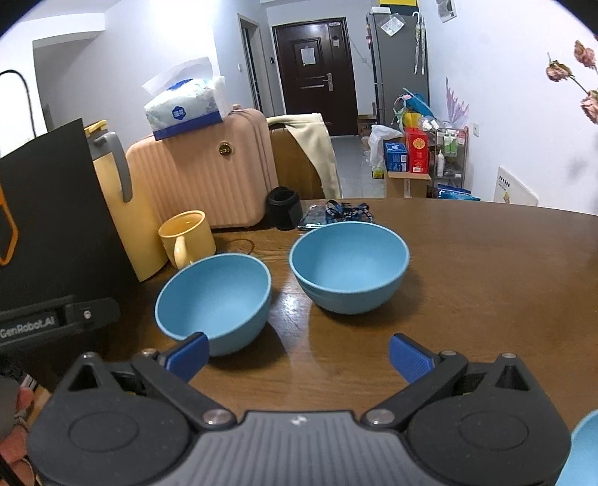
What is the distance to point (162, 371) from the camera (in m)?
0.07

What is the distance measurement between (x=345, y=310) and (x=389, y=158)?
5.782 feet

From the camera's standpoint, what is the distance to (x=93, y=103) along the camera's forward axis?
2.26 metres

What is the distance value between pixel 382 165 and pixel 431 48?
1.48 meters

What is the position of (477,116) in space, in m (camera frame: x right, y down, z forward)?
(1.172, -1.012, 1.364)

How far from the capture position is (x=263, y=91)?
3.54 metres

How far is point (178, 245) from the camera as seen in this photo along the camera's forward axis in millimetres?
434

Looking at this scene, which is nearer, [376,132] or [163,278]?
[163,278]

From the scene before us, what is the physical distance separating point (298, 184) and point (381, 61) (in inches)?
99.38

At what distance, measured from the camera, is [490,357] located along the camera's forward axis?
0.873 feet

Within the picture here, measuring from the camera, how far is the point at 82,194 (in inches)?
12.01

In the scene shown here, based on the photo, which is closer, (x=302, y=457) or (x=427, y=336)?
(x=302, y=457)

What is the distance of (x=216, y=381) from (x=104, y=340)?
216 mm

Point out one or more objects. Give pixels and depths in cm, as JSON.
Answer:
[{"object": "stacked bowls", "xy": [350, 265], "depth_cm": 40.7}]

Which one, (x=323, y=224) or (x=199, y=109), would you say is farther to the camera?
(x=323, y=224)

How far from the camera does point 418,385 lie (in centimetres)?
6.7

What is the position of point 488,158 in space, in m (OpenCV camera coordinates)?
(1.165, -0.688, 1.337)

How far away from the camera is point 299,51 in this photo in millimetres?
3568
